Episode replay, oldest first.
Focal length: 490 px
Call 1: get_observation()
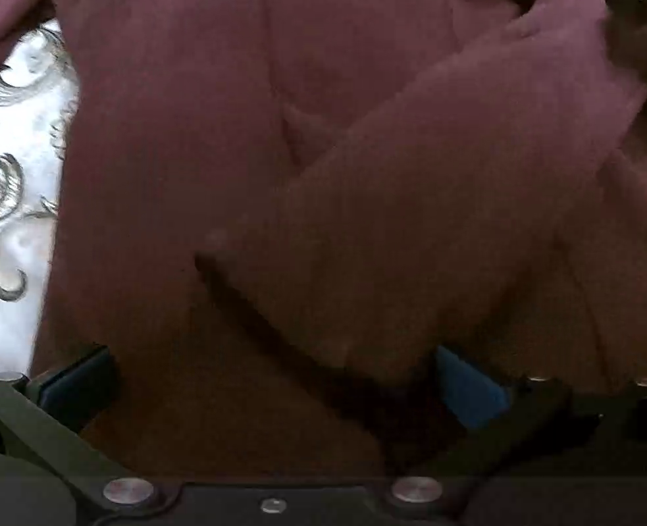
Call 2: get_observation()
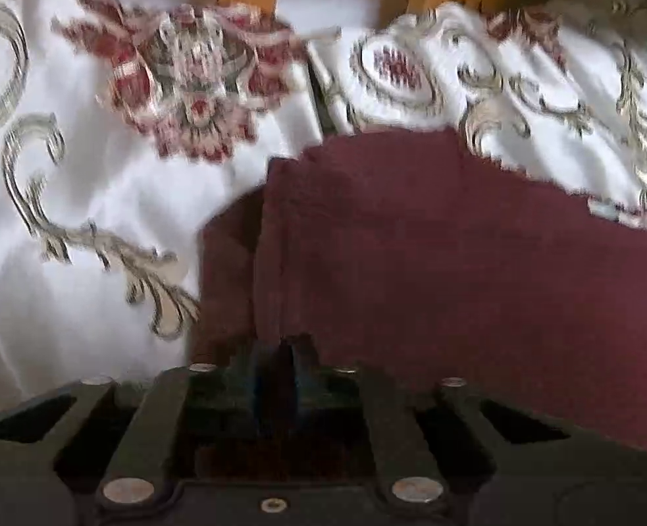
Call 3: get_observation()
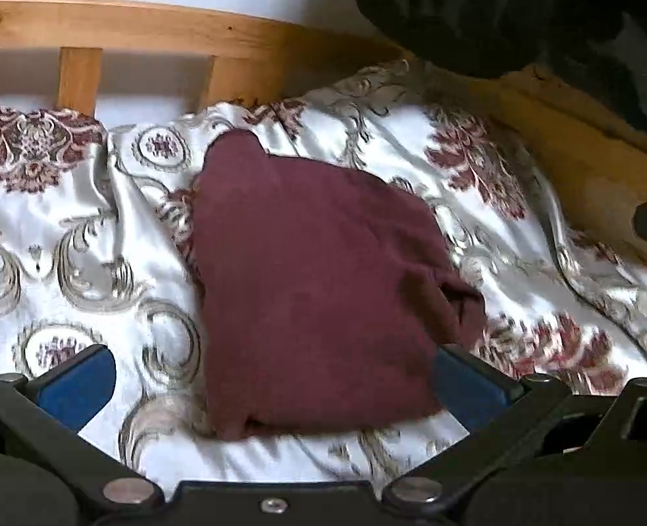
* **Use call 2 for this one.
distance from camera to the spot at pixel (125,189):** 8.7 inches
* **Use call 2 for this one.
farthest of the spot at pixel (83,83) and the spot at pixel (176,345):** the spot at pixel (83,83)
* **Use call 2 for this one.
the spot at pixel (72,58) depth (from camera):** 8.5 inches
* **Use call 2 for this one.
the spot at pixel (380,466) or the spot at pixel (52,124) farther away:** the spot at pixel (52,124)
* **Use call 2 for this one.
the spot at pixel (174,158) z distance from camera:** 9.6 inches
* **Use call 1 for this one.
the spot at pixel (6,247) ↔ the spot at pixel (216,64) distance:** 5.3 inches
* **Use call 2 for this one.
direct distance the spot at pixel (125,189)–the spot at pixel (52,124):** 2.0 inches
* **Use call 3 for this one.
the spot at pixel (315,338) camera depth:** 12.7 inches
